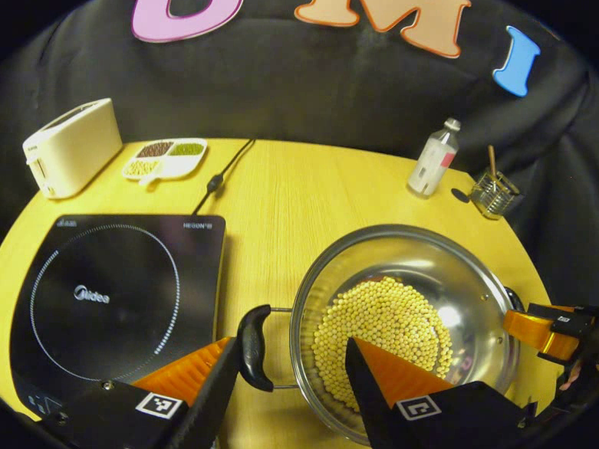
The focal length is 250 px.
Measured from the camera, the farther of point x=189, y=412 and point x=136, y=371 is point x=136, y=371.
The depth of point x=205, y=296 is 8.0 inches.
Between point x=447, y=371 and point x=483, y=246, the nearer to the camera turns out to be point x=447, y=371.
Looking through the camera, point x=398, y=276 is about 10.9 inches away.
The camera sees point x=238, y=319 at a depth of 9.3 inches.
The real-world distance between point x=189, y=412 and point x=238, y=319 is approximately 7.1 inches.
